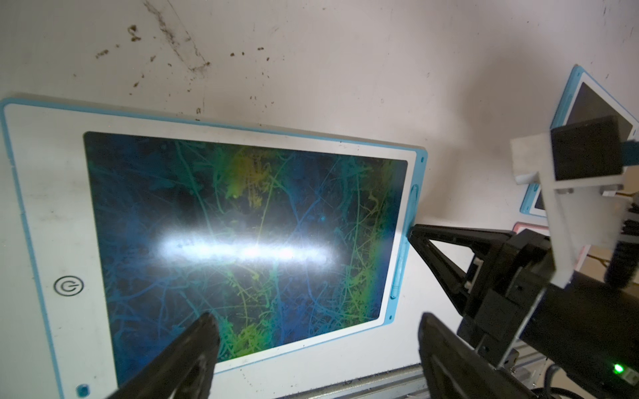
from the fingertips, is the blue tablet at (580, 94) under 0.7 metres away
(a) Yes
(b) No
-> (a) Yes
